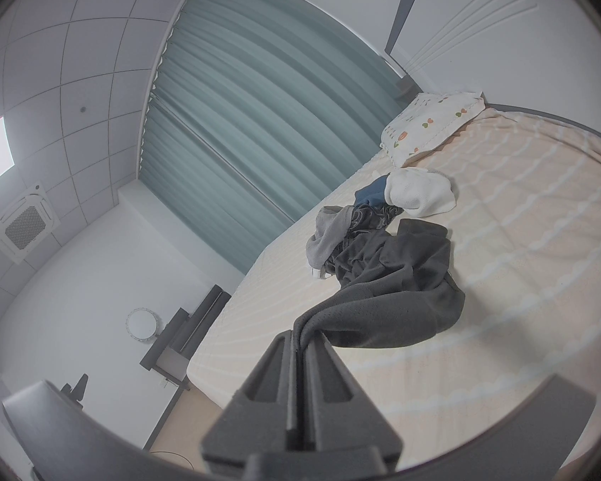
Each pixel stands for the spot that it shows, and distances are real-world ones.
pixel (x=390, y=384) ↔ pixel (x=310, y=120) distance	171.4cm
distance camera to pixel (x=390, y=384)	20.7cm
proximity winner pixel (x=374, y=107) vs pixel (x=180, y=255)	Pixel (x=374, y=107)
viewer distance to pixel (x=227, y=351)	76.4cm
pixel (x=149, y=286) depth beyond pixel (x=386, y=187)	196.5cm
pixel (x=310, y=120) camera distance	140.0cm
